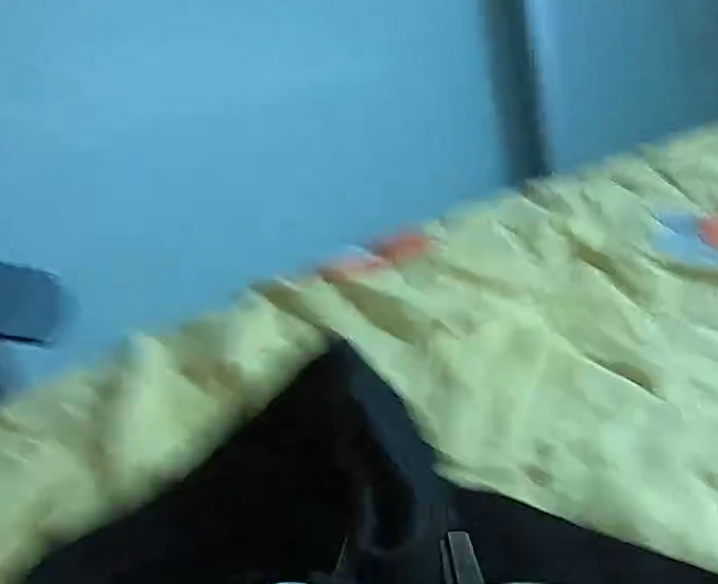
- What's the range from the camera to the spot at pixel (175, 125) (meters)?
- About 0.817 m
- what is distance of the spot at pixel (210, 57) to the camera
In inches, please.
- About 32.1 in
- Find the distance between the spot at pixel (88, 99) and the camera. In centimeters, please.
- About 76.6 cm
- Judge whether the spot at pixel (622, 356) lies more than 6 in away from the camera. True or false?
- True
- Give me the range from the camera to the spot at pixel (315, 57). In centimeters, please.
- About 86.9 cm
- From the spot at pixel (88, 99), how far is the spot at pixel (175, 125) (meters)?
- About 0.099 m
